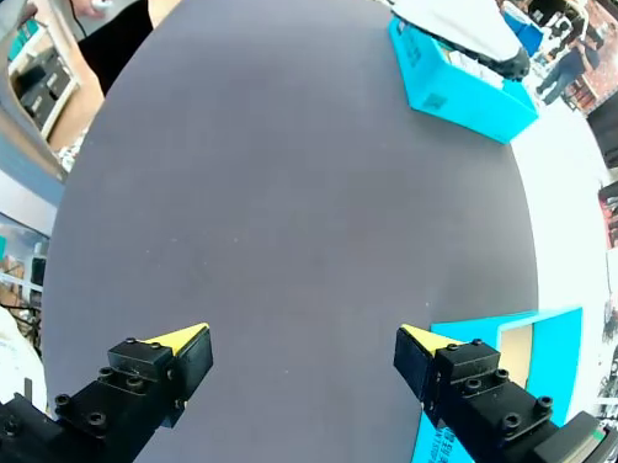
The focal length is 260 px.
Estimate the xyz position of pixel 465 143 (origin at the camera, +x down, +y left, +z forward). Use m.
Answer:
(-0.190, -0.338, 0.462)

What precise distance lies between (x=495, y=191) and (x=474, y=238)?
0.143m

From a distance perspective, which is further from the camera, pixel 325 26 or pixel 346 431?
pixel 325 26

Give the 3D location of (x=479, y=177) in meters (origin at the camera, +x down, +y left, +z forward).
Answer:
(-0.111, -0.350, 0.442)

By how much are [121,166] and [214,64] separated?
0.274 meters

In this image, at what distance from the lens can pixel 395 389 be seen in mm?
311

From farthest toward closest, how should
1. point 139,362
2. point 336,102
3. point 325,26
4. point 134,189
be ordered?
point 325,26 → point 336,102 → point 134,189 → point 139,362

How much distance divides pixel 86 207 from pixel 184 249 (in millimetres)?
207

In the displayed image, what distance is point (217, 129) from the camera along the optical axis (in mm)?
379

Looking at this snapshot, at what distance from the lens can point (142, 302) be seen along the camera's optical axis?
29.2 centimetres

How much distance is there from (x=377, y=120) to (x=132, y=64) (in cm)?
56.3

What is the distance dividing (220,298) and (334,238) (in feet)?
0.568

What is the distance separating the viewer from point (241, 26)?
1.549 ft

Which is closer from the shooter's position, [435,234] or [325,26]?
[435,234]

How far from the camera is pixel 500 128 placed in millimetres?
446

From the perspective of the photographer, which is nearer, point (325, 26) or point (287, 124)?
point (287, 124)

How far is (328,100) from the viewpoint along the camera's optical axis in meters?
0.429

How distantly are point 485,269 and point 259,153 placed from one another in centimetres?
43.6

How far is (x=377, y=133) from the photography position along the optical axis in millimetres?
423

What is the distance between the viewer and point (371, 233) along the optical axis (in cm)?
36.9

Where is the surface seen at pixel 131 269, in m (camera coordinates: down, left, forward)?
(0.052, 0.251, 0.301)

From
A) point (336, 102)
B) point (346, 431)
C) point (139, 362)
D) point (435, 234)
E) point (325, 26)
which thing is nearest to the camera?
point (139, 362)

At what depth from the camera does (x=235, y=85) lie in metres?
0.411
